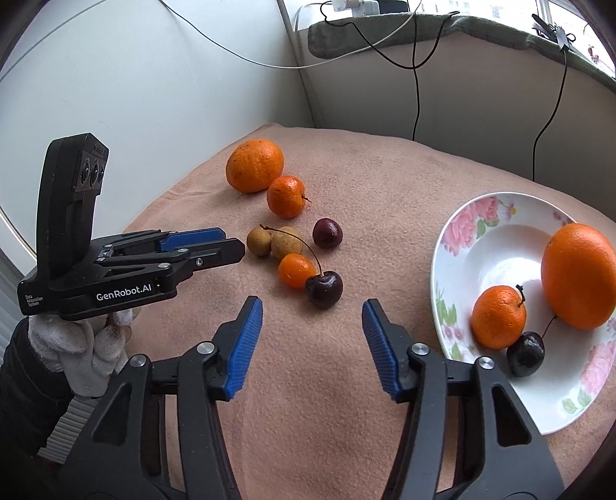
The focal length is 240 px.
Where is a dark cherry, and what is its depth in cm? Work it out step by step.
Pixel: (323, 289)
Endpoints: (307, 297), (342, 284)
Apparent span = sqrt((342 - 307)^2 + (297 - 284)^2) = 37 px
Physical span: about 2.5 cm
Depth = focal length * physical span / apparent span = 240 * 2.5 / 37 = 16.2 cm
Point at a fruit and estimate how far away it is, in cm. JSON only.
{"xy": [257, 160], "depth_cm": 24.6}
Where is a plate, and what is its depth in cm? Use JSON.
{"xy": [495, 238], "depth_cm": 14.0}
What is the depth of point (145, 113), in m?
0.251
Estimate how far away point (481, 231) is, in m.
0.141
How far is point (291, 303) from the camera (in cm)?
16.6
